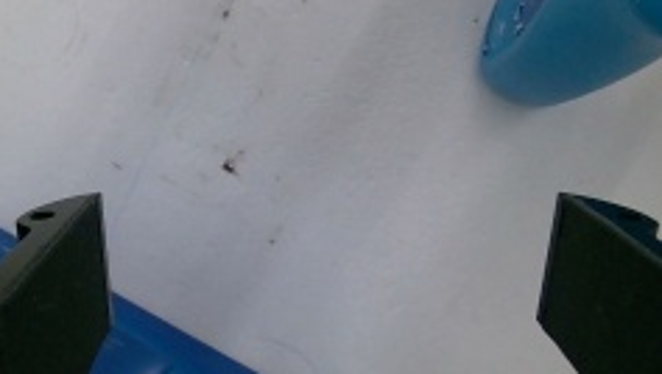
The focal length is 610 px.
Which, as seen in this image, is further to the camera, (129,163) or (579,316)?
(129,163)

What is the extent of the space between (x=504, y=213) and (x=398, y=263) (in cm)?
5.7

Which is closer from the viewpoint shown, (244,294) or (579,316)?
(579,316)

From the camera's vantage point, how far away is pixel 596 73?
0.709 ft

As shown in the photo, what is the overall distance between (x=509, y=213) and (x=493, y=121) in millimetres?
46

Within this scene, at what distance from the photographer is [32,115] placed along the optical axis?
30.0 centimetres

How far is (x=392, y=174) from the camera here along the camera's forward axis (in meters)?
0.303

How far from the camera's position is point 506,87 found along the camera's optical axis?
28.3cm

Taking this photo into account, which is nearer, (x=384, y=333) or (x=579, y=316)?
(x=579, y=316)

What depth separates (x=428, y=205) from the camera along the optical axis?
30.4cm

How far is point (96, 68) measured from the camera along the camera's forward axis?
30.0 centimetres

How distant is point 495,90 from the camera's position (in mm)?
300

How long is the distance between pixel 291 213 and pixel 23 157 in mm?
142

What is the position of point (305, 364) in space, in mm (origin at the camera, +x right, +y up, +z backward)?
(-13, -90, -304)

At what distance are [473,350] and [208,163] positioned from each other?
0.162m

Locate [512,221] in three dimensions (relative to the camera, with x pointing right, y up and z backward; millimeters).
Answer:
(88, -17, -304)

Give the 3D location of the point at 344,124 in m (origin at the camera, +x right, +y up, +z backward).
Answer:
(0.006, 0.031, -0.302)

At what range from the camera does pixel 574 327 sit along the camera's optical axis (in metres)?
0.109

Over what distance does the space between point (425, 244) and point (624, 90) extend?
118mm

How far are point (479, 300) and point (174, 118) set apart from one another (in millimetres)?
176

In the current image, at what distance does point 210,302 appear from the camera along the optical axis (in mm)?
303
